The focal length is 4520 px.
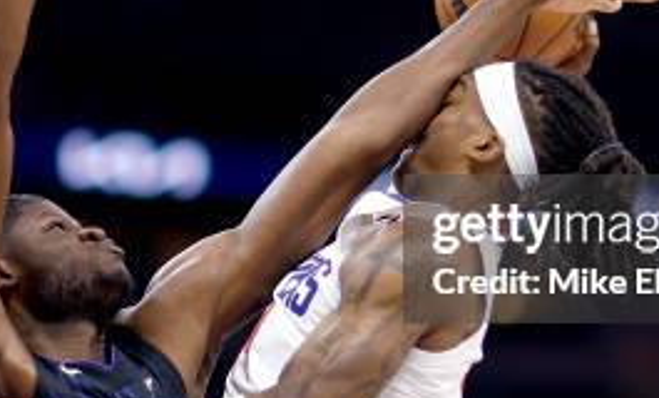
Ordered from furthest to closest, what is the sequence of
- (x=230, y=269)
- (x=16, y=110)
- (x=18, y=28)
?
(x=16, y=110) → (x=230, y=269) → (x=18, y=28)

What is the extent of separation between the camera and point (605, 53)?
751 inches

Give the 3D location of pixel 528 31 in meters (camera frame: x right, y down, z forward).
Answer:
(0.36, -0.30, 8.11)

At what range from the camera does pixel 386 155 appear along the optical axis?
806cm

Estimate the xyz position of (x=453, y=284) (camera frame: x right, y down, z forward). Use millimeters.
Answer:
(201, 139, 7329)

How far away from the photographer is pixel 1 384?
7.32 meters

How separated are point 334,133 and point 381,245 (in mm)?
925

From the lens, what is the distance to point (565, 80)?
769cm

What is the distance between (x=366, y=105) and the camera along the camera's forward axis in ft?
26.4

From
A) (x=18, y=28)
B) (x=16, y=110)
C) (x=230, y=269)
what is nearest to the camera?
(x=18, y=28)

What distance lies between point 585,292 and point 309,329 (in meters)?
8.27

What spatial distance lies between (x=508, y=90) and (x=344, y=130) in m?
0.54

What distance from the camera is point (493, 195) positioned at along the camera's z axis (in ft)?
24.9

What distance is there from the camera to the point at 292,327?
301 inches

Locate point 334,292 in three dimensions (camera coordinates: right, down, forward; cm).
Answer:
(1, 15, 748)

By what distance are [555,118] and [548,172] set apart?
102 mm

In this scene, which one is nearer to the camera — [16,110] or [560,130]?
[560,130]

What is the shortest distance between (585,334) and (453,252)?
11734 mm

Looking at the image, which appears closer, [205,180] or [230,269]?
[230,269]

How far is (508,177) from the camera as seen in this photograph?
7553 millimetres

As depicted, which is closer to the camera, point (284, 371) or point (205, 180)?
point (284, 371)

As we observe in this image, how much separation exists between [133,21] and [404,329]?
11690mm

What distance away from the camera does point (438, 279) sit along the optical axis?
24.0ft
